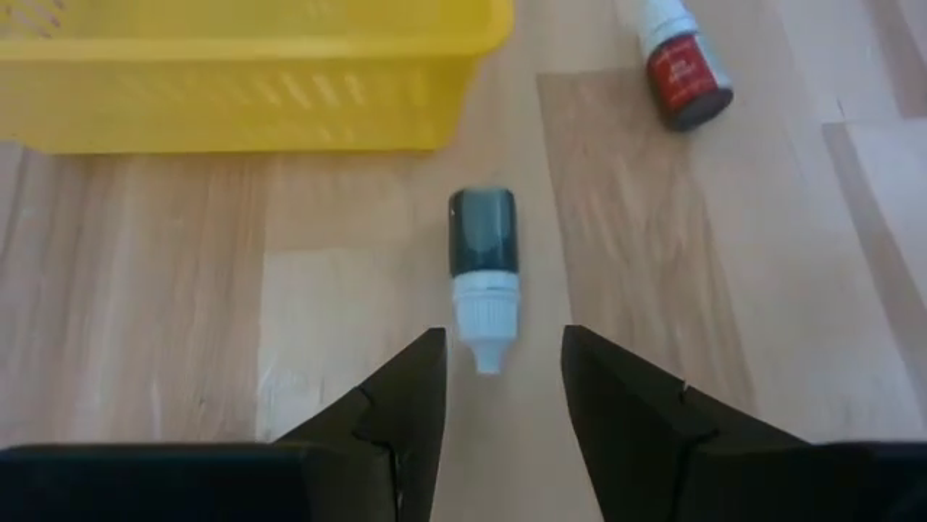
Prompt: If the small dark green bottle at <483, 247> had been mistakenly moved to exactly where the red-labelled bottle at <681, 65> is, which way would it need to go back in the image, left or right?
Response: Left.

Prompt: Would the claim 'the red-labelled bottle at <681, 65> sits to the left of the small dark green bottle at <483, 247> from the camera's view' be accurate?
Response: No.

